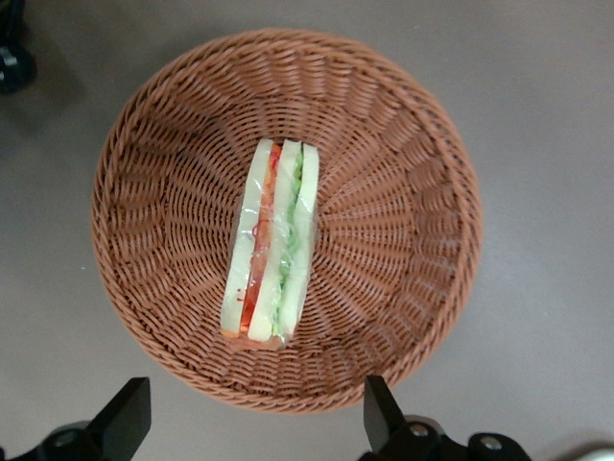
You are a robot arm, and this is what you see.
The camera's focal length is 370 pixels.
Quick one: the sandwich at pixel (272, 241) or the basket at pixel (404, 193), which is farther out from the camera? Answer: basket
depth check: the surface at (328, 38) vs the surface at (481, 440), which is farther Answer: surface at (328, 38)
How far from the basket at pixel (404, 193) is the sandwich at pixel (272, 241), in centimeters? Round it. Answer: 13
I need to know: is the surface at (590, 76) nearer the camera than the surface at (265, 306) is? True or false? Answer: False
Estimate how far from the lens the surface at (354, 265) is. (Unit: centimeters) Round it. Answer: 32
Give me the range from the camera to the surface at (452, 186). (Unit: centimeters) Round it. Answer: 27
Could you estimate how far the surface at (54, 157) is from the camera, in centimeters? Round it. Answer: 33
